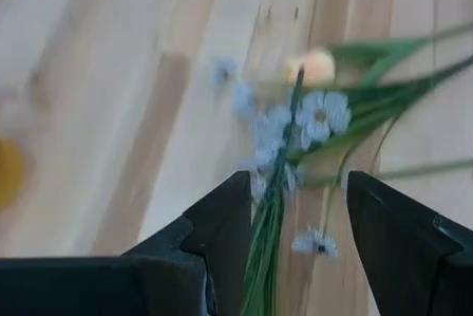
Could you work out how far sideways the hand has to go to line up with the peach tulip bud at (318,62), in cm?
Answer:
3.1 cm to the right
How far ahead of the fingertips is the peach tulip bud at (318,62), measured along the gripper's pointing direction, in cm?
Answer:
Approximately 19.3 cm
